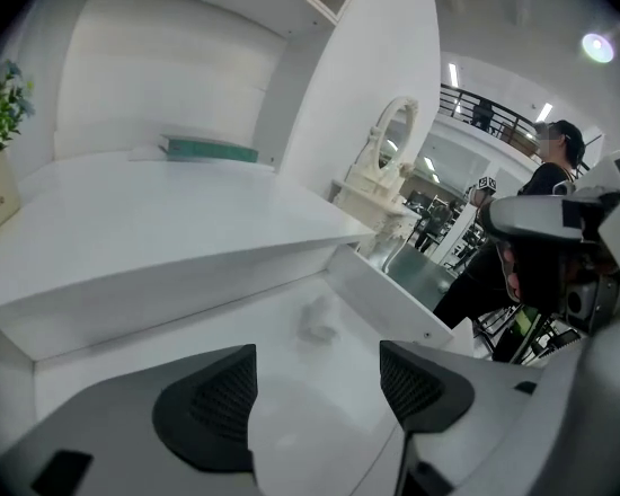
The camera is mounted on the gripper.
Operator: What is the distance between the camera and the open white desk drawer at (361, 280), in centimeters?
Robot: 33.0 cm
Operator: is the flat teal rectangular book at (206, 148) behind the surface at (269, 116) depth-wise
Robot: no
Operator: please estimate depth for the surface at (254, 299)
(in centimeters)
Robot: 25.7 cm
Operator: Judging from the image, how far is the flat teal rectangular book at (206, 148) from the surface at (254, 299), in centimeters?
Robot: 38.4 cm
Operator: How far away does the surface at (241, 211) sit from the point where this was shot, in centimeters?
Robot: 22.4 cm
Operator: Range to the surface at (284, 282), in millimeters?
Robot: 302 mm
